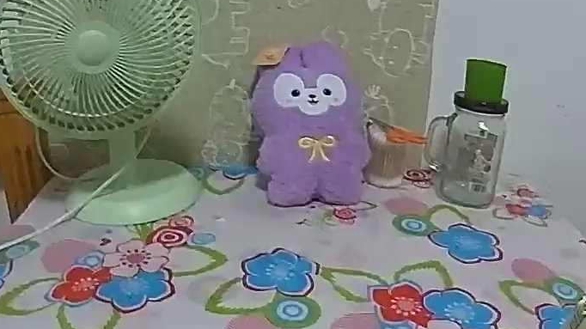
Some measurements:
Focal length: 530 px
Would the left-right distance between the purple plush toy and the green fan start shrinking if the purple plush toy rolled toward the left of the picture? Yes.
In a mirror-image copy of this photo, is the green fan to the left or right of the purple plush toy? Right.
